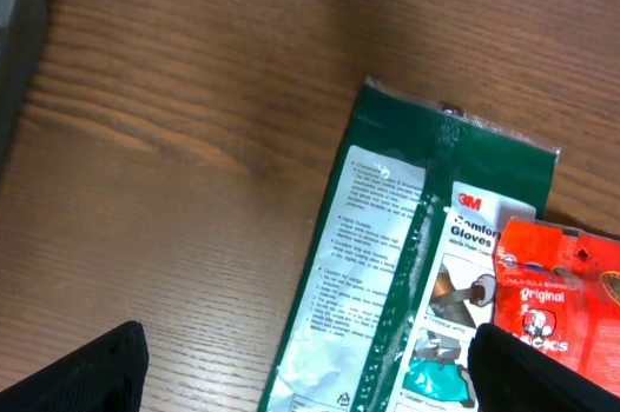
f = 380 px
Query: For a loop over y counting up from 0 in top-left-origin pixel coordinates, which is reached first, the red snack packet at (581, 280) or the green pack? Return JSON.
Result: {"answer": "the green pack"}
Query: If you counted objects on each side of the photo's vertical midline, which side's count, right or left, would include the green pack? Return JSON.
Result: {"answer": "right"}
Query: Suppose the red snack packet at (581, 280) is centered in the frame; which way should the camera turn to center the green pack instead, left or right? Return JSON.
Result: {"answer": "left"}
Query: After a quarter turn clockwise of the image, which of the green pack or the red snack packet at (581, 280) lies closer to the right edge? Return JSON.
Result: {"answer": "the green pack"}
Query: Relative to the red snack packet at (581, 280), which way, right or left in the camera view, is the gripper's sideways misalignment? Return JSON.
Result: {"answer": "left"}
